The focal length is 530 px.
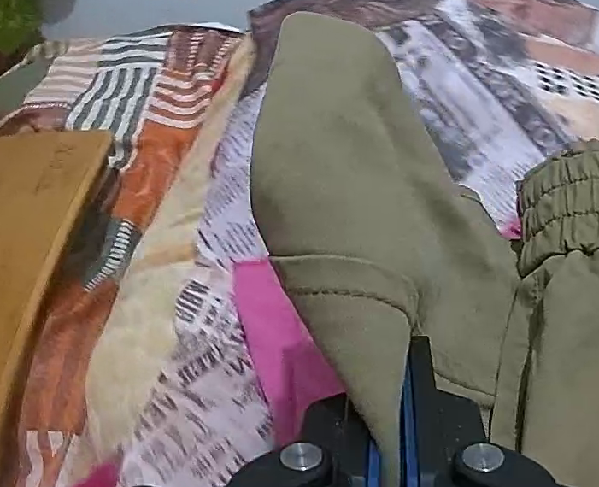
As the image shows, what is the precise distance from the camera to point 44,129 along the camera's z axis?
60.3cm

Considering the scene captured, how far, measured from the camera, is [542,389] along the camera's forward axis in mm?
126

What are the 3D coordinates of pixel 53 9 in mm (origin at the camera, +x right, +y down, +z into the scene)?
(-744, -653, 1299)

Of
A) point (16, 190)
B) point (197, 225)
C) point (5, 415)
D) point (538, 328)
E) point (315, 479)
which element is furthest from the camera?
point (16, 190)

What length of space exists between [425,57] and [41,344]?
1.388ft

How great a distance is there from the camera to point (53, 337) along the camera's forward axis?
40.3 centimetres

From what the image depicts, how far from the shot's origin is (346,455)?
0.082 m

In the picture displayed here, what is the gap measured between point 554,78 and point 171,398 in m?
0.417

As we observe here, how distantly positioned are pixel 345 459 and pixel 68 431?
13.34 inches

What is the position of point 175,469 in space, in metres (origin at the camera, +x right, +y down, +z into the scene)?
(-0.061, 0.104, 0.224)

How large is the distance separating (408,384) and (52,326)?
15.55 inches

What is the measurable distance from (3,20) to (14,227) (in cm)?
99.5

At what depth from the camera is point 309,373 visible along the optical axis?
0.293 meters

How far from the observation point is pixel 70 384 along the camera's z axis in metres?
0.376

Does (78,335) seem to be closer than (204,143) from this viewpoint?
Yes

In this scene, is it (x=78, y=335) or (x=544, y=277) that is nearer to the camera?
(x=544, y=277)

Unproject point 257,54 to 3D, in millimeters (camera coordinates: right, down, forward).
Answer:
(-51, -206, 551)

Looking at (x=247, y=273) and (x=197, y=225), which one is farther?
(x=197, y=225)

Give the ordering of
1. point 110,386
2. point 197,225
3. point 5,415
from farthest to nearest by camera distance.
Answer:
1. point 197,225
2. point 5,415
3. point 110,386

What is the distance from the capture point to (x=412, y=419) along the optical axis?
8.7cm

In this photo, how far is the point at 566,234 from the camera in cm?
15.4

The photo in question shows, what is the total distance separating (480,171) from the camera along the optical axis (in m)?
0.421

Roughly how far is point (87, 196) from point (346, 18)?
314mm
